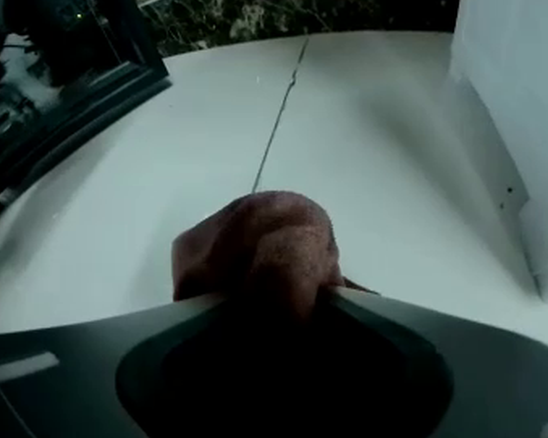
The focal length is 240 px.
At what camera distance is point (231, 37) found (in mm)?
368

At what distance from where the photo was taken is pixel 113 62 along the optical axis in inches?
10.87

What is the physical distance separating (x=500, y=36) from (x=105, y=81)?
0.451 meters

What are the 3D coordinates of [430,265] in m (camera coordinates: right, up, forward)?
(0.095, -0.032, 0.137)

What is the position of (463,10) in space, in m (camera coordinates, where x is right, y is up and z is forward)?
(0.195, 0.202, 0.149)

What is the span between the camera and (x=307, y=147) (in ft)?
0.677

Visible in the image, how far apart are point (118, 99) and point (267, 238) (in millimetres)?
335

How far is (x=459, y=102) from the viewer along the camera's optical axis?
0.191 metres

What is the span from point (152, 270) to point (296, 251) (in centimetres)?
12.8

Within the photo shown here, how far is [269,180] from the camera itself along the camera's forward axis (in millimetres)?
199

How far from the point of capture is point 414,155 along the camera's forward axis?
17.6 cm

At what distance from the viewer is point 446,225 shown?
0.145 meters

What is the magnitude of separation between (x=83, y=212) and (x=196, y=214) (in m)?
0.143

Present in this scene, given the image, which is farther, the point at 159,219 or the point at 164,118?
the point at 164,118

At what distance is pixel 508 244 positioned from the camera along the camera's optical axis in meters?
0.126

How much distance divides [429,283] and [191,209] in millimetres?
180

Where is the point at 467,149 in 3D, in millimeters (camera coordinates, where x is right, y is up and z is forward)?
(164, 52, 166)

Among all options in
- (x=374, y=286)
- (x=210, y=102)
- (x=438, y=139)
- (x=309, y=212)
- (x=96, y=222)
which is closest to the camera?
(x=309, y=212)

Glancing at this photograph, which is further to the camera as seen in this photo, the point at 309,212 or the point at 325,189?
the point at 325,189

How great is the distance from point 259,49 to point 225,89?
12.6 centimetres

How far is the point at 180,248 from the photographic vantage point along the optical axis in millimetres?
134

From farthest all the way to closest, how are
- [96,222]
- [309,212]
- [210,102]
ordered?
[210,102], [96,222], [309,212]
